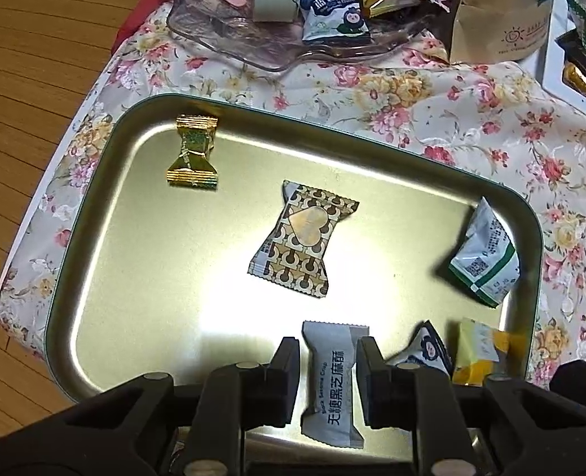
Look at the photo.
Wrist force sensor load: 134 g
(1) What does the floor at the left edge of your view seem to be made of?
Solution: Wood
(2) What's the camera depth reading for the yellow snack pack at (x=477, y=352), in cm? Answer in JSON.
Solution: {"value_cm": 25.1}
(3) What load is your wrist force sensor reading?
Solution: 134 g
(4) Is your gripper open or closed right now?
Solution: It is open, with its fingers apart on either side of a grey packet.
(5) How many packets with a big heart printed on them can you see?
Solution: Just one
